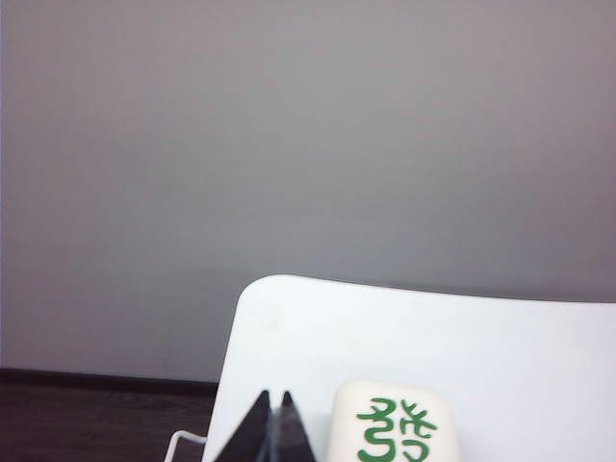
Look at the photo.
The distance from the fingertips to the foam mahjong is 210 millimetres.
